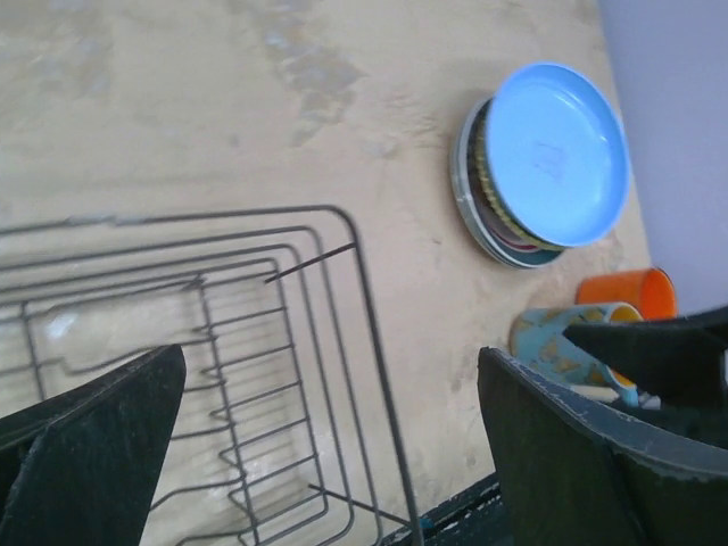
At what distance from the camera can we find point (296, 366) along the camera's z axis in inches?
16.28

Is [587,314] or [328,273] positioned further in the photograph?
[587,314]

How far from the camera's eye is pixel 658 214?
2.629ft

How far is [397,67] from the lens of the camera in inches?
20.35

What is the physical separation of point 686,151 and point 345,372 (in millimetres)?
658

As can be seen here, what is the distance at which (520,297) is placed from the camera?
1.918ft

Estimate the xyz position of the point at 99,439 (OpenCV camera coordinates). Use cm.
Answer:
(-5.3, 3.3, 9.6)

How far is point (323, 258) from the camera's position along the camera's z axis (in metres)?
0.41

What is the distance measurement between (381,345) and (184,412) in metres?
0.19

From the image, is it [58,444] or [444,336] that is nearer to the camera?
[58,444]

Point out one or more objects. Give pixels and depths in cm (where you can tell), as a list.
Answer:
- blue mug [557, 337]
- yellow woven-pattern plate [479, 155]: 49.8 cm

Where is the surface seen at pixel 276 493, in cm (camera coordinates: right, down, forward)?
(-7.0, 17.7, 39.1)

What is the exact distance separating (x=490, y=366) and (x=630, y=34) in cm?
86.9

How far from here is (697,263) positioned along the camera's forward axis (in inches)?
30.09

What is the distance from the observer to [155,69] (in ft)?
1.23

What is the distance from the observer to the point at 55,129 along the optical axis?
332 mm

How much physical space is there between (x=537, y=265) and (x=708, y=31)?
18.85 inches

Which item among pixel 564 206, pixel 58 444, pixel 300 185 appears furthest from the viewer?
pixel 564 206
